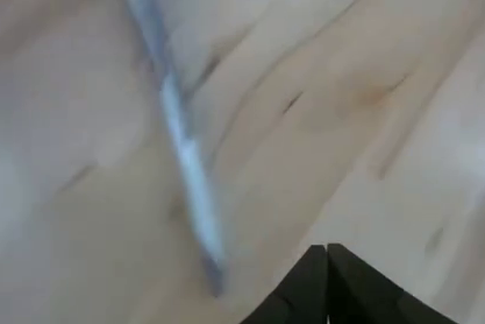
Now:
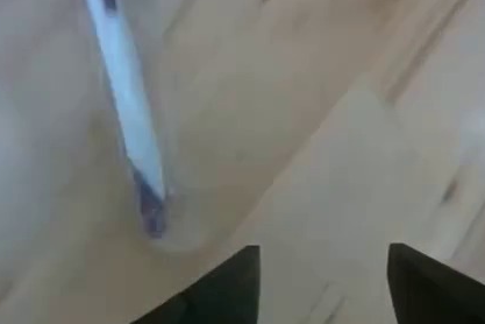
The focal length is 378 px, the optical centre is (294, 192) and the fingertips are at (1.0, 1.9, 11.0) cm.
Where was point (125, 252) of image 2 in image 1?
[193, 311]
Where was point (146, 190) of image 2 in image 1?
[209, 261]
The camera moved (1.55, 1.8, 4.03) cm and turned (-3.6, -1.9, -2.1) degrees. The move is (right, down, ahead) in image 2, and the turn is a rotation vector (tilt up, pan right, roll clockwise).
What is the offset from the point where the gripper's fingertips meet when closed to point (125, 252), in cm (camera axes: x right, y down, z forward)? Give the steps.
In image 1: (193, 311)
Lens distortion: small
Without the rotation = (193, 311) rotated by (3.6, 1.9, 2.1) degrees = (204, 281)
Shift in x = 204 - 125 = 79 px
Pixels from centre = 204 - 294 = -90 px
Depth = (focal length * move right - pixels from centre * move ahead) / shift = (378 * 1.55 - (-90) * 4.03) / 79 = (585.9 - (-362.7)) / 79 = 948.6 / 79 = 12.0 cm
Right of the camera = (x - centre x) * depth / focal length = (125 - 294) * 12.0 / 378 = -5.4 cm
Down from the camera = (y - centre y) * depth / focal length = (252 - 192) * 12.0 / 378 = 1.9 cm
From the fingertips = (right, down, depth) - fingertips = (-5.4, 1.9, 12.0) - (1.0, 1.9, 11.0) = (-6.4, 0.0, 1.0) cm
Is that point where the fingertips would close? no
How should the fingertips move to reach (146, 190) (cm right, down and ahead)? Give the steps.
In image 1: (209, 261)
Lens distortion: small
Without the rotation = (209, 261) rotated by (3.6, 1.9, 2.1) degrees = (221, 233)
Shift in x = 221 - 146 = 75 px
Pixels from centre = 221 - 294 = -73 px
Depth = (focal length * move right - pixels from centre * move ahead) / shift = (378 * 1.55 - (-73) * 4.03) / 75 = (585.9 - (-294.19)) / 75 = 880.09 / 75 = 11.7 cm
Right of the camera = (x - centre x) * depth / focal length = (146 - 294) * 11.7 / 378 = -4.6 cm
Down from the camera = (y - centre y) * depth / focal length = (190 - 192) * 11.7 / 378 = -0.1 cm
From the fingertips = (right, down, depth) - fingertips = (-4.6, -0.1, 11.7) - (1.0, 1.9, 11.0) = (-5.6, -2.0, 0.7) cm
Is that point where the fingertips would close? no
